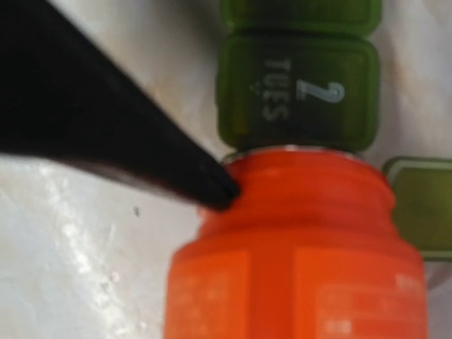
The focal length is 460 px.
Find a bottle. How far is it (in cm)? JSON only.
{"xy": [297, 317], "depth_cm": 6.6}
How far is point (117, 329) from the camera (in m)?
0.141
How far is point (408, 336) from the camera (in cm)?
7.2
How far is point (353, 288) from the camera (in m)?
0.068
